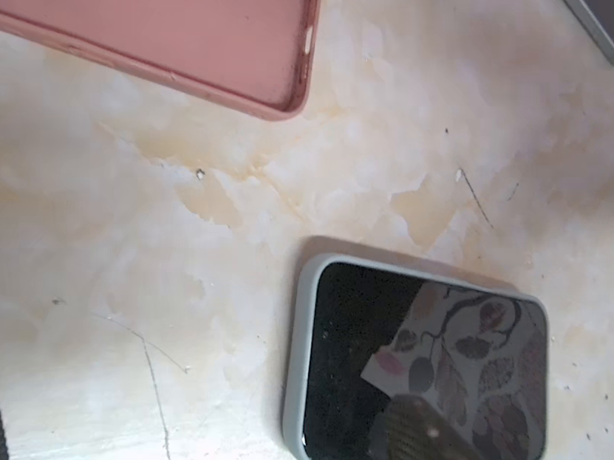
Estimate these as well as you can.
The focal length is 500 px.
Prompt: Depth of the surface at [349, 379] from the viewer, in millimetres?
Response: 211 mm

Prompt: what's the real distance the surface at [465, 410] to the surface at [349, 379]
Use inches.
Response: 2.7 in

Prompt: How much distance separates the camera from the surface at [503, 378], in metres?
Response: 0.269 m

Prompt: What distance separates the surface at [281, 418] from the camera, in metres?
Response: 0.206 m

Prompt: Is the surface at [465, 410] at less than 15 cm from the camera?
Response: no

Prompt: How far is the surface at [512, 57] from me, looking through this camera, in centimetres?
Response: 30.1 cm

